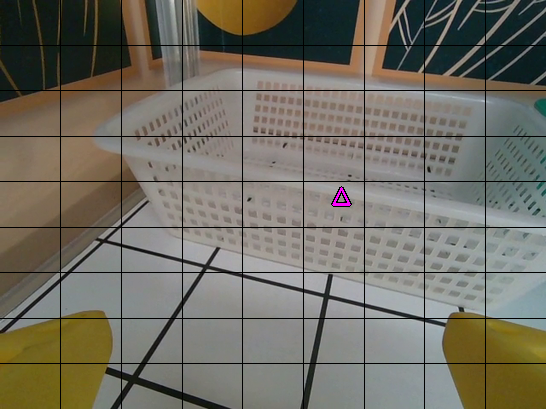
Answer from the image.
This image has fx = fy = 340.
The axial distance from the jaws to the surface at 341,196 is ten centimetres.
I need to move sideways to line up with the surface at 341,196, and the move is four centimetres right.
